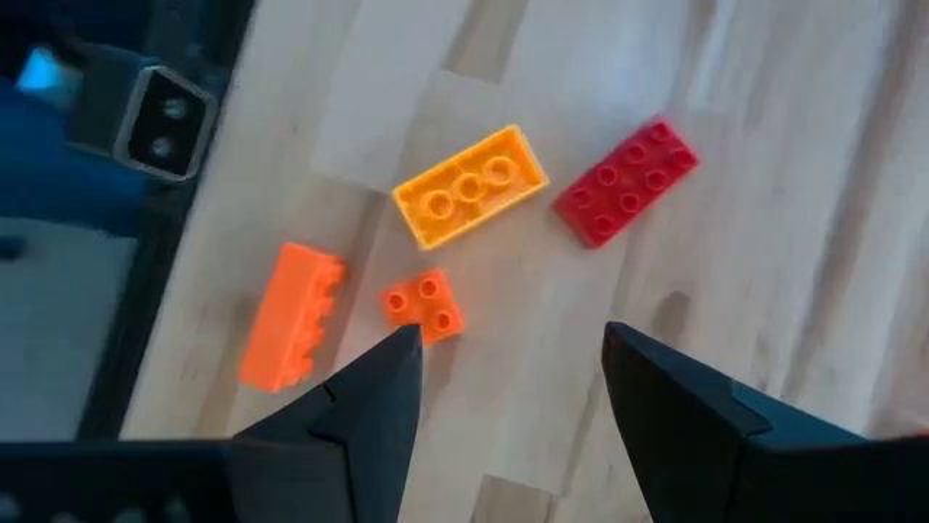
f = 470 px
Operator: I want to know the distance between the gripper fingertips and the red block seen at 653,159. I need it in millimeters.
Robot: about 146 millimetres
Operator: The gripper should point straight at the yellow-orange block seen at 491,175. How far must it move in each in-plane direction? I need it in millimeters.
Robot: left 2 millimetres, up 18 millimetres
Operator: What is the remaining forward travel for the fingers to reach the yellow-orange block seen at 491,175? I need it in millimeters.
Robot: about 123 millimetres
Operator: Operator check: the orange block seen at 285,336 left or right of TCP?
Robot: left
Operator: Along the gripper's forward direction, how far do the fingertips have left to the orange block seen at 285,336? I need it in millimeters.
Robot: about 84 millimetres
